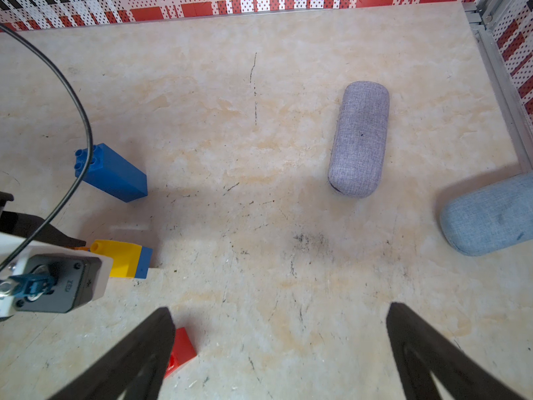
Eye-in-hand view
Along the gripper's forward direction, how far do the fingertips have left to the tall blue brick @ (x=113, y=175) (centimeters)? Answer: Around 18.1 cm forward.
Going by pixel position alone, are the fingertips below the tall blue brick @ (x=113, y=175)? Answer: Yes.
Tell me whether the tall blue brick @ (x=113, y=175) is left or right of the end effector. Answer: For the tall blue brick @ (x=113, y=175), it's left.
